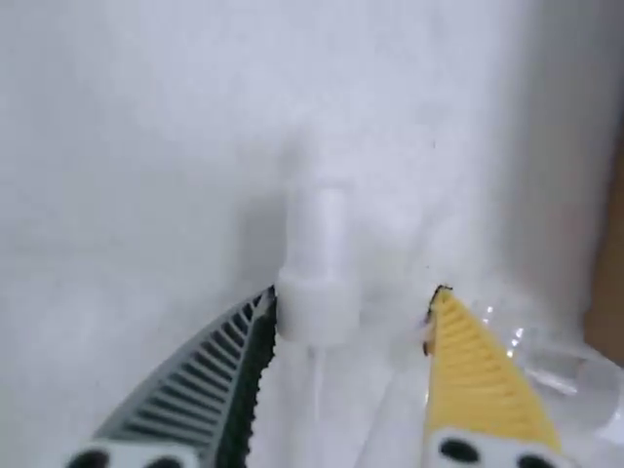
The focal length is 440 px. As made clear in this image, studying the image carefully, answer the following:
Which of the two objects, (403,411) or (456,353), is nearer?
(456,353)

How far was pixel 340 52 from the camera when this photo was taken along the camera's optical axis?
13.2 centimetres

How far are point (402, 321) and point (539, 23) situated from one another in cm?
9.9

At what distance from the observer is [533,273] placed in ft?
0.456

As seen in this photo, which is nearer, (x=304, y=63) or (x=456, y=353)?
(x=456, y=353)

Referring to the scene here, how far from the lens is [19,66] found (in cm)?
13.2

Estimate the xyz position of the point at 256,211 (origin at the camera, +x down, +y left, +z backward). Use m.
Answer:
(-0.007, 0.018, -0.137)

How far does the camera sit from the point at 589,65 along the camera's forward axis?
0.433 ft

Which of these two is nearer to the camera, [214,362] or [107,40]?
[214,362]

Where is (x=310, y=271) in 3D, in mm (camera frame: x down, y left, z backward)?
(10, 1, -120)

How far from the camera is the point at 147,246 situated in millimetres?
138

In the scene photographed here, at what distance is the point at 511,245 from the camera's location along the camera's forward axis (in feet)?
0.453

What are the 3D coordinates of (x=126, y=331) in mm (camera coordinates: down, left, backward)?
(31, 60, -141)

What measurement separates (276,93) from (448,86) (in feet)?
0.171

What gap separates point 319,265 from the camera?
4.72 inches

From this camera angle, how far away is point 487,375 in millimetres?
93

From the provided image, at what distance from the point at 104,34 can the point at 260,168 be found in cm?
6.0

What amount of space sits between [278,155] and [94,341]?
8.4 cm

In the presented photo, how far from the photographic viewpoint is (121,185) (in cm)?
13.6

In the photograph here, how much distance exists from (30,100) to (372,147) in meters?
0.105

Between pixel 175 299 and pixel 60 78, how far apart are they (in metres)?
0.075
